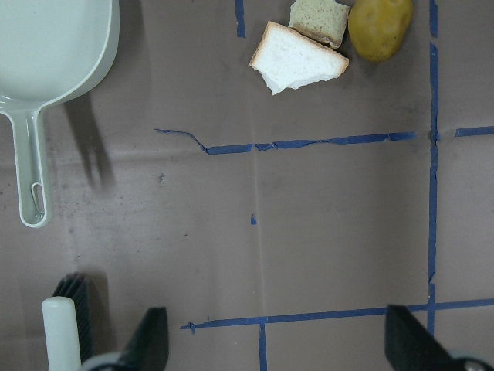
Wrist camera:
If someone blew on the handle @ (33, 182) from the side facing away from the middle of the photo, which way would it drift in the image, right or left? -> right
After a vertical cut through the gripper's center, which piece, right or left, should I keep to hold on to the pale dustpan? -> left
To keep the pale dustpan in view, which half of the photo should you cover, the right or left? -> right
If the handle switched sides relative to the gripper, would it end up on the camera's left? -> no
